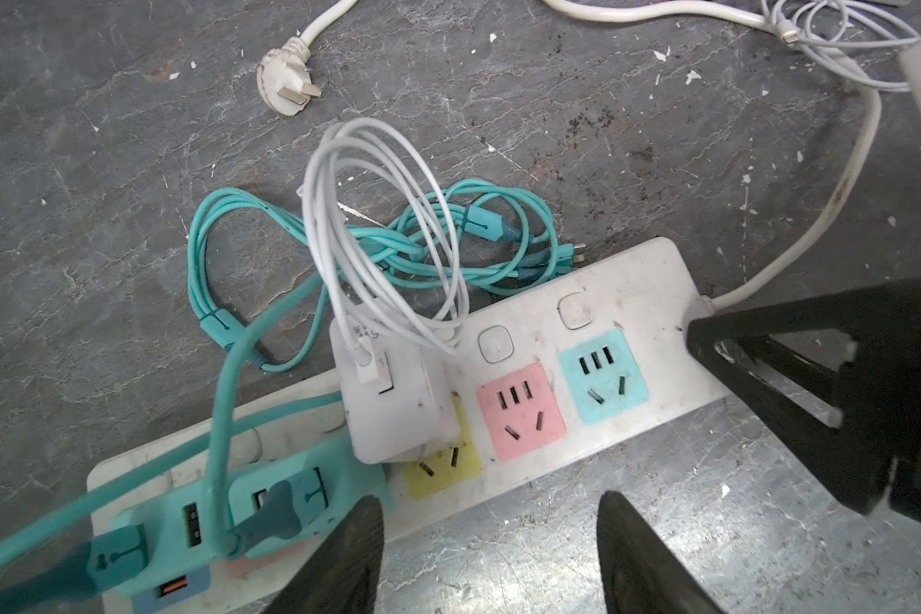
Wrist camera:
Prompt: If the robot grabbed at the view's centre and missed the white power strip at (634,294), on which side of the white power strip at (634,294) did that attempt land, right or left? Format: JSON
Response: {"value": "left"}

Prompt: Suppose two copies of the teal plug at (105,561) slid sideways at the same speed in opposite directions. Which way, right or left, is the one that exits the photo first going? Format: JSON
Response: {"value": "left"}

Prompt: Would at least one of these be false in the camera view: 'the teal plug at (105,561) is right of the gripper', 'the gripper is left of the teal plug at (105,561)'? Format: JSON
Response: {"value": "yes"}

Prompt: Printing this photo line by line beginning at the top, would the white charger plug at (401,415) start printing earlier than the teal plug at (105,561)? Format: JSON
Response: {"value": "yes"}

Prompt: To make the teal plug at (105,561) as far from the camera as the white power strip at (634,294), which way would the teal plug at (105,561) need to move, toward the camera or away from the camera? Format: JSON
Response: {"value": "away from the camera"}

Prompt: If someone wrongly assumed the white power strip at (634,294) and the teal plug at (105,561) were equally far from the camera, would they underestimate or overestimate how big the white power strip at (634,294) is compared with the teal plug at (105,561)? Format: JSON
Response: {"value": "underestimate"}

